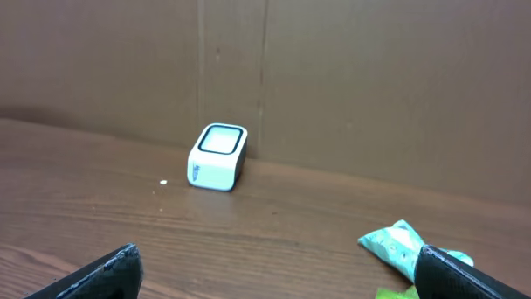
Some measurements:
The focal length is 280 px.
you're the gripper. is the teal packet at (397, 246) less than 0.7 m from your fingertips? yes
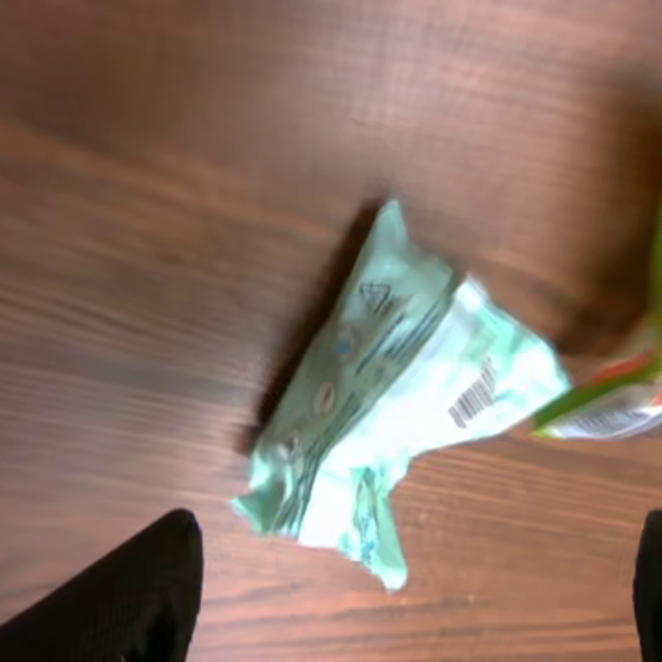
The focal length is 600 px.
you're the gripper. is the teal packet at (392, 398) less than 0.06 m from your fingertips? no
